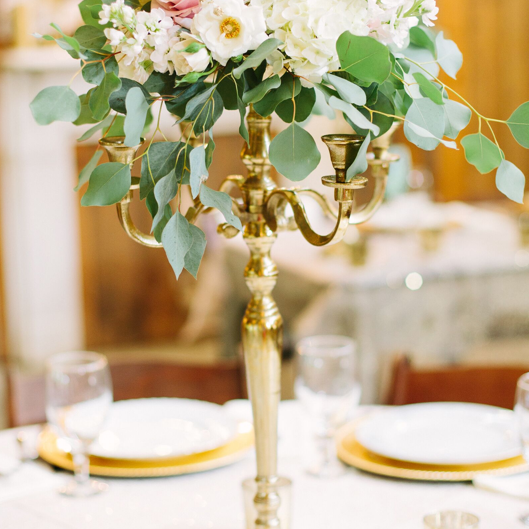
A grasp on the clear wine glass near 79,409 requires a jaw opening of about 0.09 metres.
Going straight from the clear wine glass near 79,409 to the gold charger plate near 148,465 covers 0.15 metres.
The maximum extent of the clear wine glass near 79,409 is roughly 0.21 metres.
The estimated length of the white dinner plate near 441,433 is 0.24 metres.
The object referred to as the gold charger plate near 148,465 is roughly 0.31 metres long.
